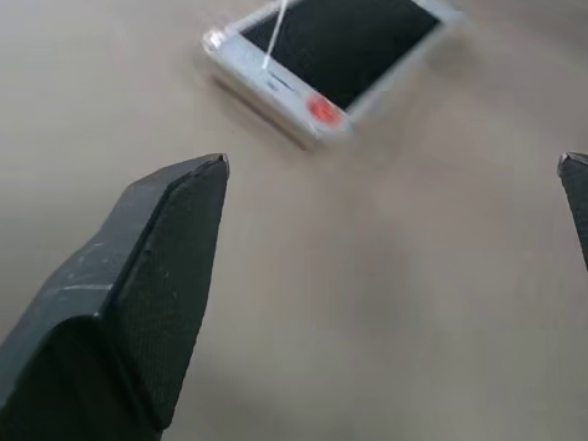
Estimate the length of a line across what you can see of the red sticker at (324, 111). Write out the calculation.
True size ≈ 1.3 cm
Opposite edges: (310, 99), (337, 123)
Apparent size = √((337 − 310)² + (123 − 99)²) = 36 px
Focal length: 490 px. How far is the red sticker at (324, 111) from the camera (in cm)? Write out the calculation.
Distance = focal length × true size ÷ apparent size = 490 × 1.3 ÷ 36 = 17.7 cm
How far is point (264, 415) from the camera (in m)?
0.094
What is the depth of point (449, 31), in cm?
23.2
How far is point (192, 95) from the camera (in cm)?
16.3
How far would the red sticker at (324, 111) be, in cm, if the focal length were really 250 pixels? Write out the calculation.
Distance = focal length × true size ÷ apparent size = 250 × 1.3 ÷ 36 = 9.0 cm
